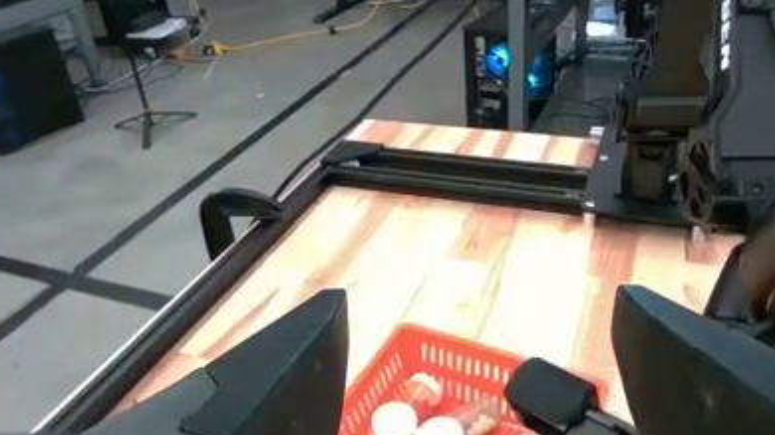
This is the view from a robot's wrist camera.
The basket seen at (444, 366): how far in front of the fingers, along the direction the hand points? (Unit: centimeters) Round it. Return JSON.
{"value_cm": 30}
